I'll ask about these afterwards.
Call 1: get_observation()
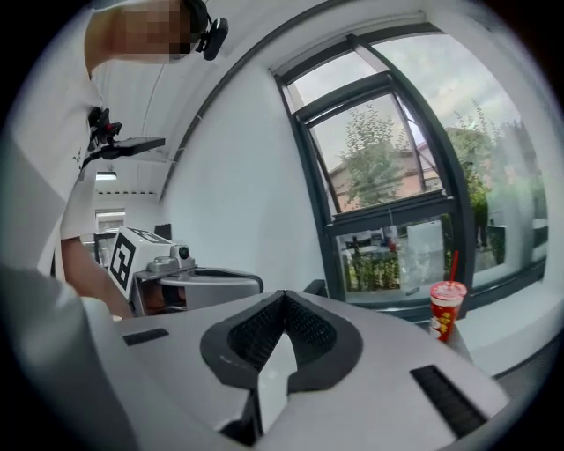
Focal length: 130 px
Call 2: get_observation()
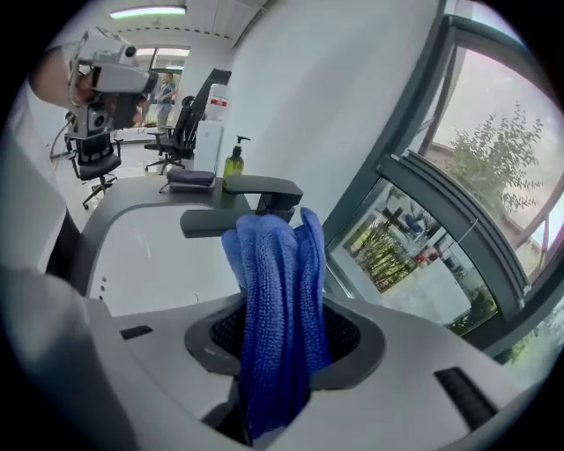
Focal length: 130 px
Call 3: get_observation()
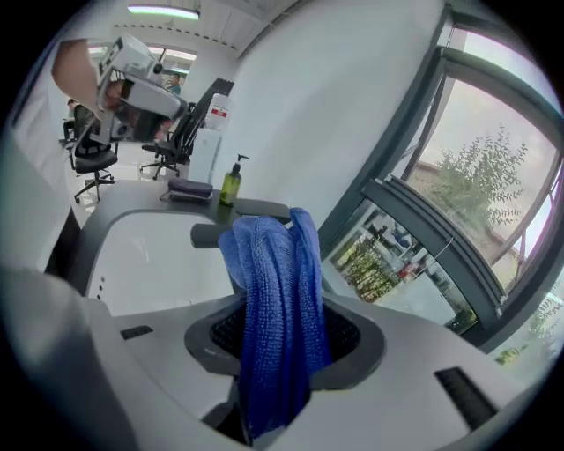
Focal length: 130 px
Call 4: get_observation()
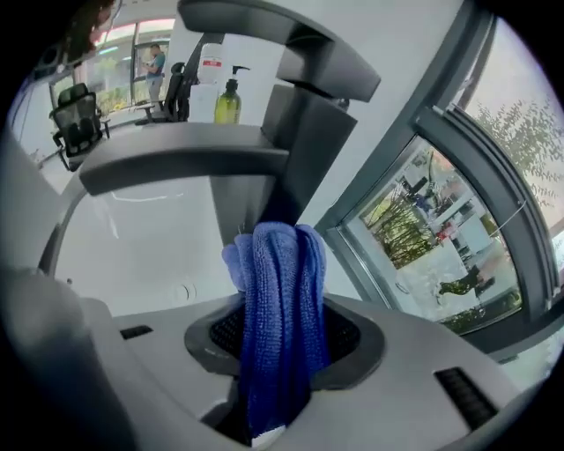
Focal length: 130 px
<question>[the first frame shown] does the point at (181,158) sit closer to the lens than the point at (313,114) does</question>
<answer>nope</answer>
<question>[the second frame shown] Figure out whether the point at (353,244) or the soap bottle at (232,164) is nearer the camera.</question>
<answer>the soap bottle at (232,164)</answer>
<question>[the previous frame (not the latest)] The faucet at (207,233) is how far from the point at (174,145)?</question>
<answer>approx. 229.9 cm</answer>
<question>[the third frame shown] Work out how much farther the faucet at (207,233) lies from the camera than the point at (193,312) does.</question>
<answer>approx. 12.1 cm</answer>
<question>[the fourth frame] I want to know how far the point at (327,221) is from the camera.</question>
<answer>approx. 60.2 cm</answer>
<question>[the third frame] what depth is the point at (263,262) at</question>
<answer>approx. 9.1 cm</answer>
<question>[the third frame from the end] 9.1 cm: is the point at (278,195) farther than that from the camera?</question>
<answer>yep</answer>
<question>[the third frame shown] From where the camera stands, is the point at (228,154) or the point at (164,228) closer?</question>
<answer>the point at (164,228)</answer>
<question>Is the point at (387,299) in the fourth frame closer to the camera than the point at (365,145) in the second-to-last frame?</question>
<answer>nope</answer>
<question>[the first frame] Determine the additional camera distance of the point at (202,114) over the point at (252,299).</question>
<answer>approx. 109.8 cm</answer>
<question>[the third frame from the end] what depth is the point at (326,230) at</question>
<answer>approx. 60.7 cm</answer>
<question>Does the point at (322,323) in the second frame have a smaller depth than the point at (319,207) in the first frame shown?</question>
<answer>yep</answer>
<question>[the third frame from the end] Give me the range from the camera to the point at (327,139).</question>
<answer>approx. 35.0 cm</answer>
